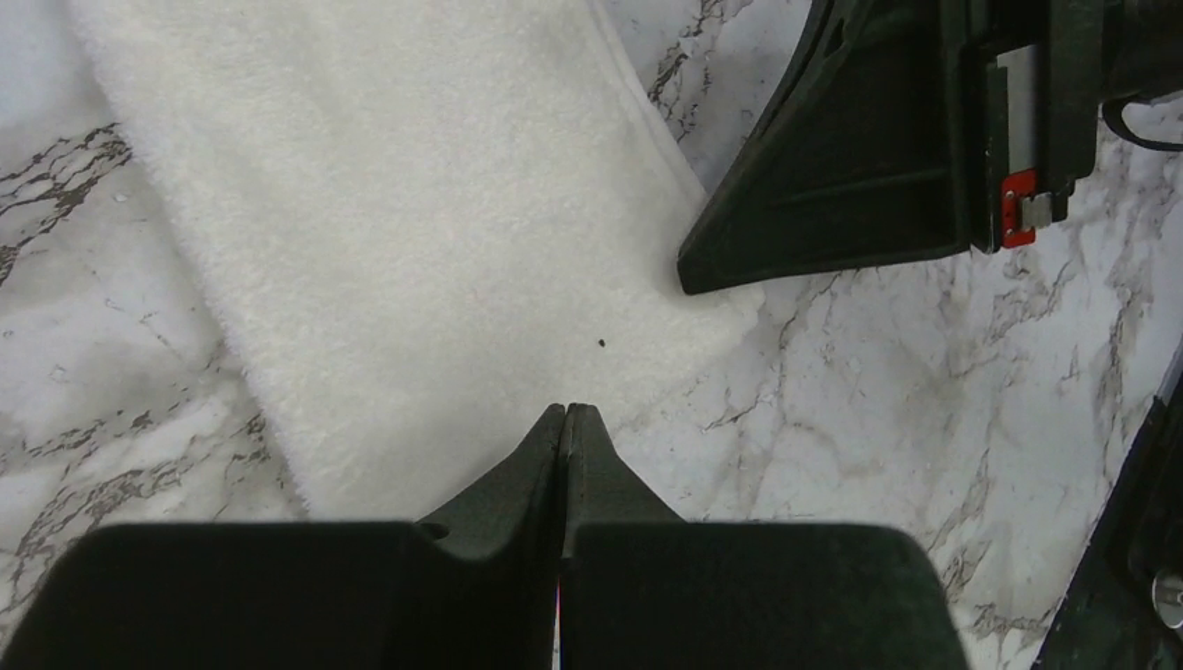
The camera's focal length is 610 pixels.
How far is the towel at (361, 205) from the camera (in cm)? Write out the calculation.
Physical span ≈ 15.1 cm
Edge pixels: (200, 285), (632, 71)
Span in pixels = sqrt((632 - 200)^2 + (285 - 71)^2) = 482 px
Depth = focal length * physical span / span in pixels = 610 * 15.1 / 482 = 19.1 cm
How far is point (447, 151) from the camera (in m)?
0.180
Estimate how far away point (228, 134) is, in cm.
15.7
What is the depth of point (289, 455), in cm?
14.8
